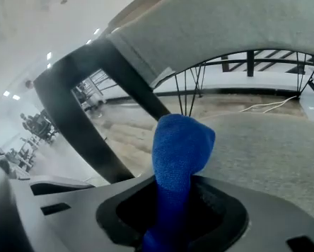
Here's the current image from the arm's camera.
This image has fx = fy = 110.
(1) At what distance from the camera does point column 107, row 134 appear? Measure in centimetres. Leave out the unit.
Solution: 126.1
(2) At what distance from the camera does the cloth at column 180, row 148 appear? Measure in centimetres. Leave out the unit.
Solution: 9.3
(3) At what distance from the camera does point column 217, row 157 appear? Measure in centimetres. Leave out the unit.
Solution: 13.0
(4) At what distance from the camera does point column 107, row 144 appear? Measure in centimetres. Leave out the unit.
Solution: 14.7
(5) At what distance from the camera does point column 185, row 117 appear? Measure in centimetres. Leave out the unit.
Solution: 10.6
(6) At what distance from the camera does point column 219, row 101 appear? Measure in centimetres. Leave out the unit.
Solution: 78.5
